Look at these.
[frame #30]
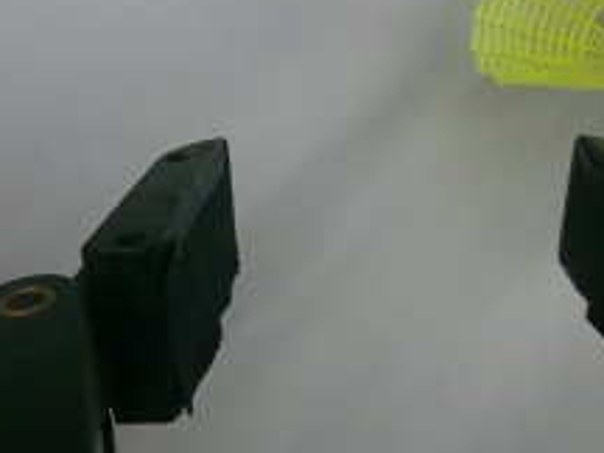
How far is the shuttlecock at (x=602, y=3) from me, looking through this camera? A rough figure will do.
approx. 160 millimetres
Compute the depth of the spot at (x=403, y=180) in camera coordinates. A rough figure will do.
approx. 211 millimetres
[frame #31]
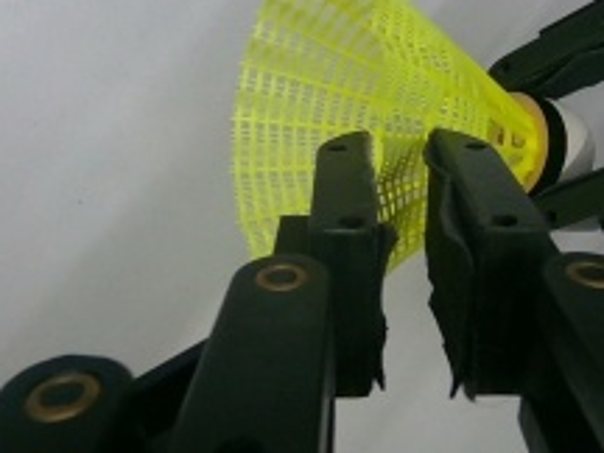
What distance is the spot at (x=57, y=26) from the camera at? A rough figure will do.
approx. 190 millimetres
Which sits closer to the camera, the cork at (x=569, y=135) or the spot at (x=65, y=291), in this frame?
the cork at (x=569, y=135)
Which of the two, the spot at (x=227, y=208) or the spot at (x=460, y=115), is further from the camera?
the spot at (x=227, y=208)
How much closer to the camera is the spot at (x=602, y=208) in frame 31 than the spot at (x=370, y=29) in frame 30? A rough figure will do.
99 millimetres
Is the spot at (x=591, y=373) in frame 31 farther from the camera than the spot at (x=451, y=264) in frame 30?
no
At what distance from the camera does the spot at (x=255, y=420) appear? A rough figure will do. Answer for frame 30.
approx. 200 millimetres
